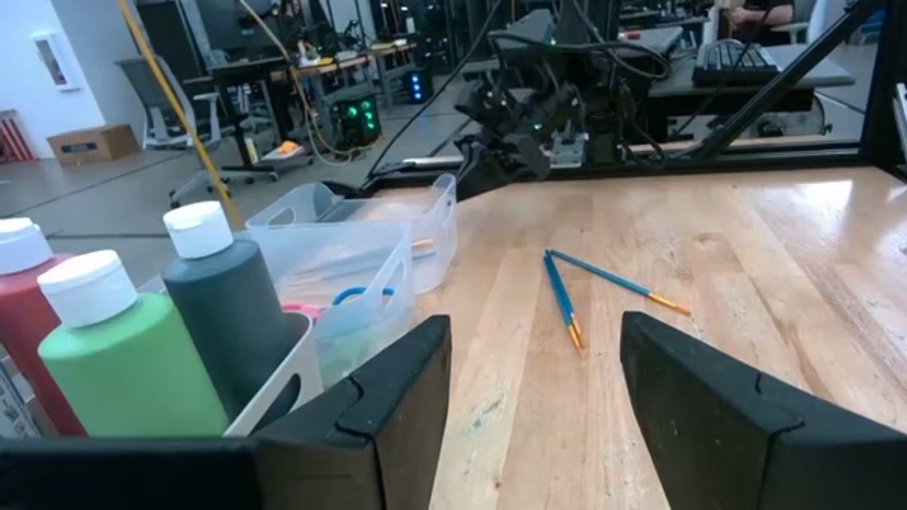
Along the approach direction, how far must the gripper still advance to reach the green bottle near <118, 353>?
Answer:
Approx. 7.0 centimeters.
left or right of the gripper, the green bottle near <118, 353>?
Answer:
Left for the green bottle near <118, 353>.
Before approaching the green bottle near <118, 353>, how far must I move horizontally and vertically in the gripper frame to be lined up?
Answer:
Go 15.8 centimeters to the left and 5.2 centimeters down.
